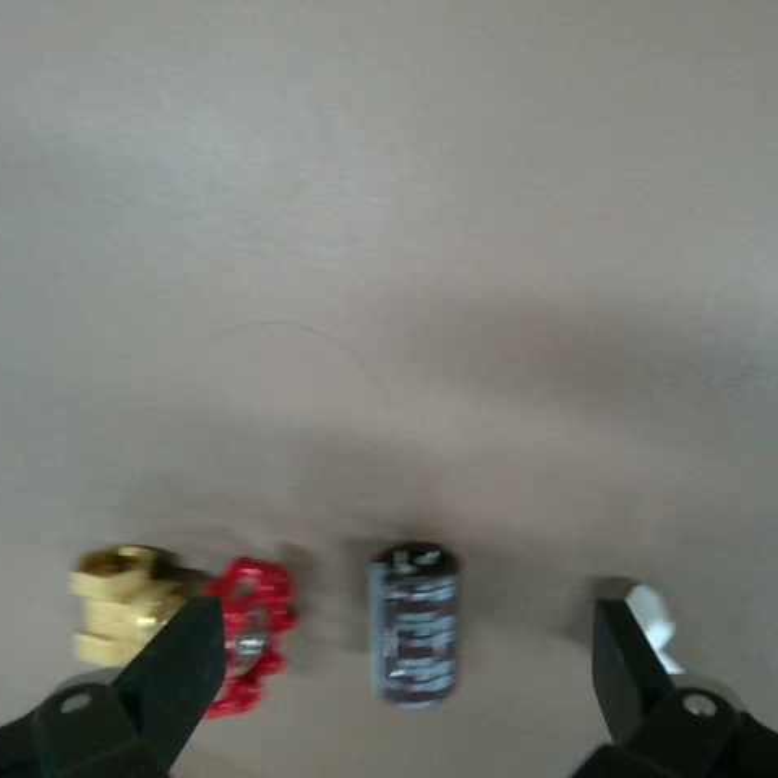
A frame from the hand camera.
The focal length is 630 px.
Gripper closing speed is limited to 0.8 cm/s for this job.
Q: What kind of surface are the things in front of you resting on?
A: They are resting on a plain, smooth, greyish surface.
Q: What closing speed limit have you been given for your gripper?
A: The gripper closing speed limit is 0.8 cm/s.
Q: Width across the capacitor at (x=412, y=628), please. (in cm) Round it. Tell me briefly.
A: Side to side, the width of the capacitor at (x=412, y=628) is about 3 cm.
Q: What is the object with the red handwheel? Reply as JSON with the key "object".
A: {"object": "valve"}
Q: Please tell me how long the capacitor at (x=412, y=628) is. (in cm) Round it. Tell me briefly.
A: Judging from the image, the capacitor at (x=412, y=628) is about 5 cm long.
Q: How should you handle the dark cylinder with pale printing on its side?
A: Grip it gently across its sides, and avoid bridging any terminals at its end with metal in case it holds a charge.
